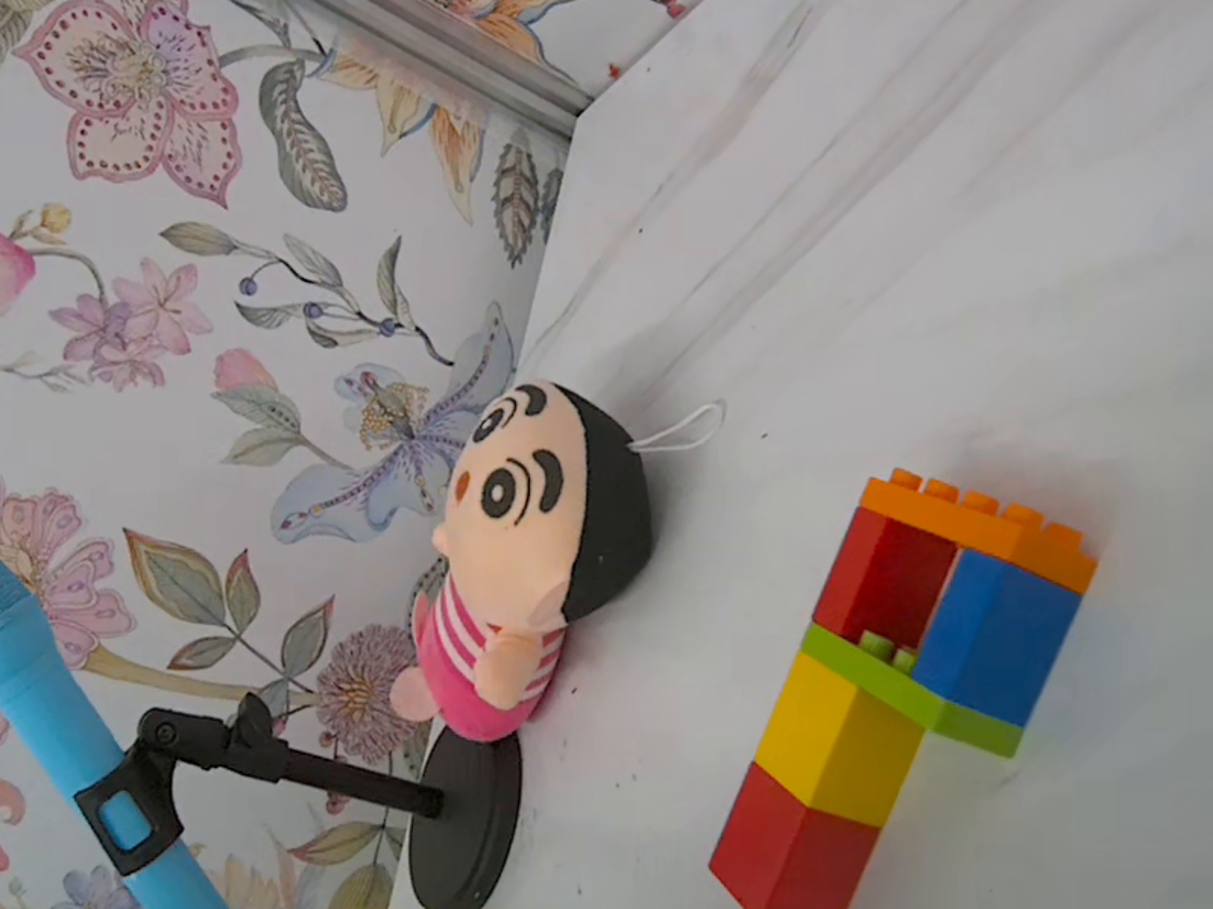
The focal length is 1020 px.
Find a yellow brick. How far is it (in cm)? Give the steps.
Pixel: (835, 747)
Edge pixels: (814, 806), (862, 690)
Size in pixels = sqrt((862 - 814)^2 + (806 - 690)^2) = 126 px
Physical size: about 3.6 cm
Depth = focal length * physical size / size in pixels = 1020 * 3.6 / 126 = 29.1 cm
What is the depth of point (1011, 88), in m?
0.368
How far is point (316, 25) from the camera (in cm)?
74.1
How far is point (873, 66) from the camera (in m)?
0.449
